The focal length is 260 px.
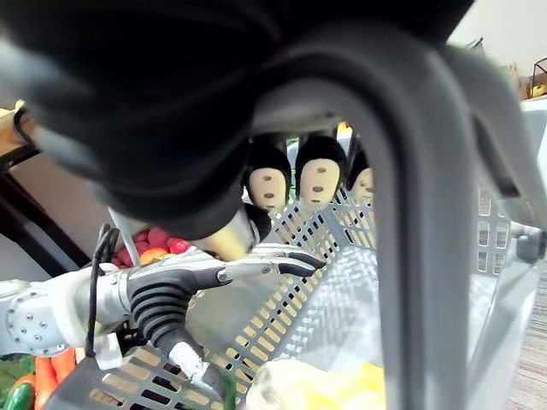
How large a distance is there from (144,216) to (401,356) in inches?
2.99

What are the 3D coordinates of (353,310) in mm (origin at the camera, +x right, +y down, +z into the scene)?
(120, 132, 358)

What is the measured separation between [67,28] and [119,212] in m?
0.044

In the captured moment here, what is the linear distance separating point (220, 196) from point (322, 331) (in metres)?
0.336

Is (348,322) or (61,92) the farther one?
(348,322)

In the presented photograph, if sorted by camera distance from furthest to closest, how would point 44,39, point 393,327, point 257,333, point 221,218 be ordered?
point 257,333 > point 221,218 > point 393,327 > point 44,39

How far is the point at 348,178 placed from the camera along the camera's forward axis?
0.102 m

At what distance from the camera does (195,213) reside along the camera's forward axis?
76mm

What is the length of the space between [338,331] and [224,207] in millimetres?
327

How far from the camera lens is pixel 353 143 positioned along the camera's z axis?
3.80 inches

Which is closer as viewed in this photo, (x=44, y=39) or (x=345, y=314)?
(x=44, y=39)

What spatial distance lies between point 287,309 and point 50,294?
0.887 ft

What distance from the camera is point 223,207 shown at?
8.1 cm

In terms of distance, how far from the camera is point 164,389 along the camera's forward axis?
0.258 metres

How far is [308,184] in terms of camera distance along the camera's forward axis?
0.102m

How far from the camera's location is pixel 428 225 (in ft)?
0.175

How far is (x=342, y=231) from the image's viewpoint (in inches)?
16.36

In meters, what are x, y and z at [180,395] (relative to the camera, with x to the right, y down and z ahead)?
(-0.088, 0.185, 0.264)

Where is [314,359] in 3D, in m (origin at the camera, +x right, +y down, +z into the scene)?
(0.062, 0.186, 0.333)

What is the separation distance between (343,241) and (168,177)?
39.4 cm

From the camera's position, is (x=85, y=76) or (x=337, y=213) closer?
(x=85, y=76)

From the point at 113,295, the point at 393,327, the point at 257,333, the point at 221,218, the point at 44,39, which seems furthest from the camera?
the point at 257,333

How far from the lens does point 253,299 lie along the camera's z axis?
33.8 cm
